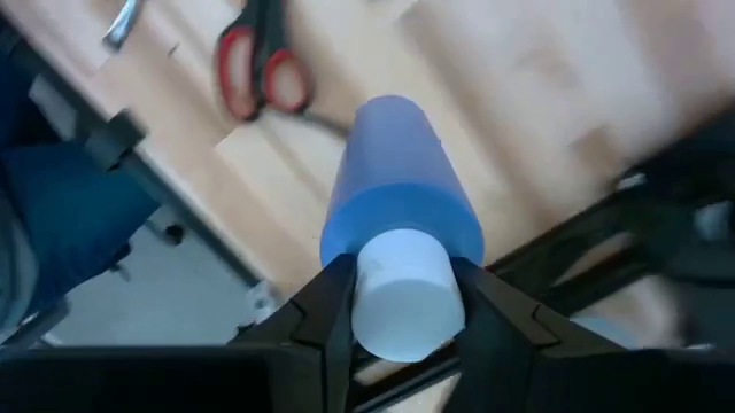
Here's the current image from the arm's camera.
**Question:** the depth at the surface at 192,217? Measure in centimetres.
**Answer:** 33.9

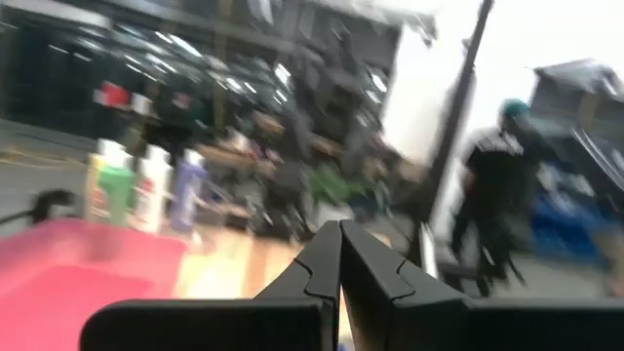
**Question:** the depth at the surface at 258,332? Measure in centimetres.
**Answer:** 3.6

